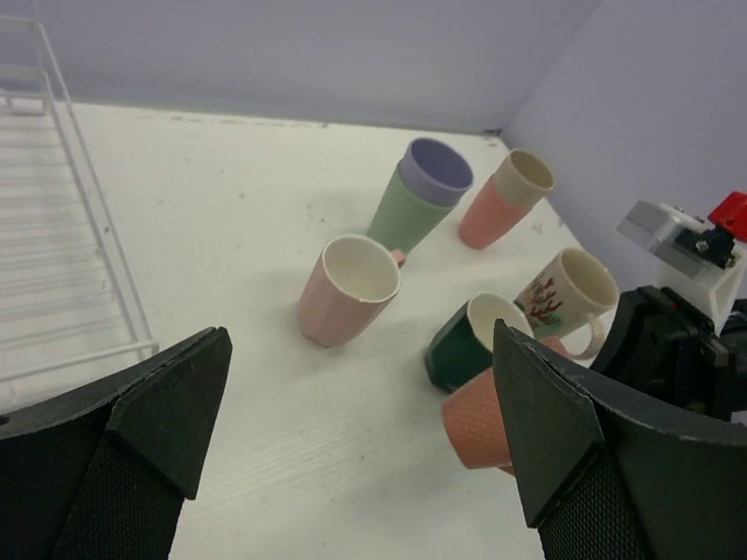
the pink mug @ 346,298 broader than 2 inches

Yes

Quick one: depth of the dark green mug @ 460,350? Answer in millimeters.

476 millimeters or so.

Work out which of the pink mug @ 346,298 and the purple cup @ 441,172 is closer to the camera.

The closer one is the pink mug.

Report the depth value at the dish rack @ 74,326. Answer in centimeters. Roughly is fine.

40 centimeters or so.

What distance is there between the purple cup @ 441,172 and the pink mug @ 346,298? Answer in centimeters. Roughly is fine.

Straight line: 23 centimeters.

